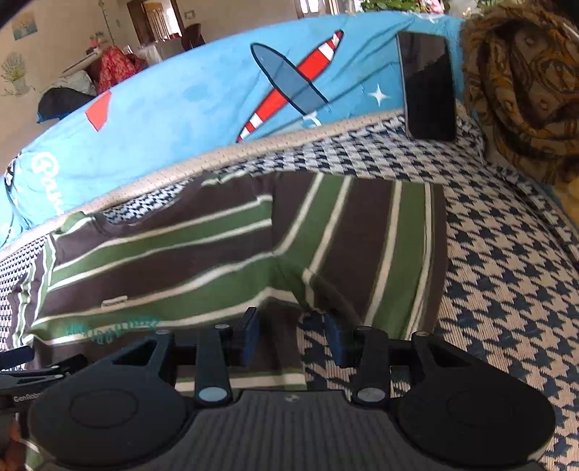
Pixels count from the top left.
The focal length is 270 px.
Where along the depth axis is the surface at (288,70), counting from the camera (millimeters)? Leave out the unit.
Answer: 296
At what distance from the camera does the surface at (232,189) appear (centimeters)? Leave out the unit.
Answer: 26.9
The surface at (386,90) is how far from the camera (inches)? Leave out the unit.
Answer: 12.0
